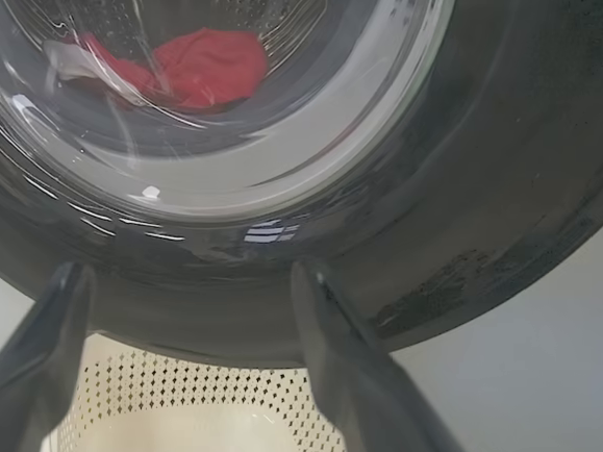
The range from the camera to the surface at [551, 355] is 86 centimeters.
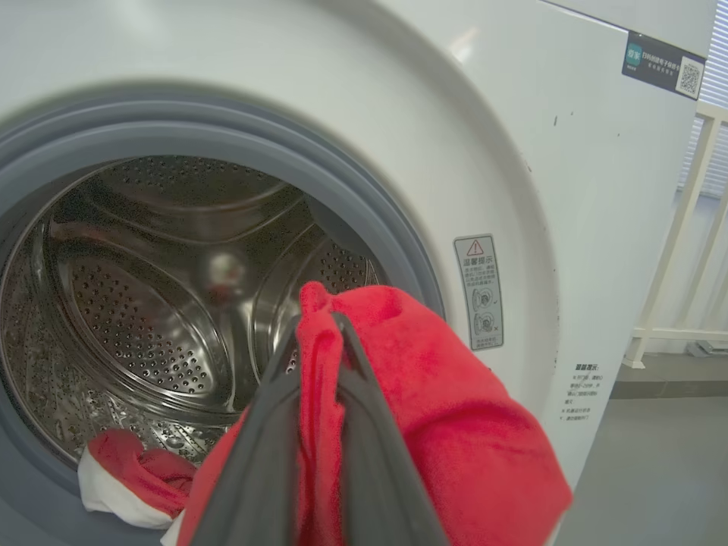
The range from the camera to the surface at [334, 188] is 19 centimeters.
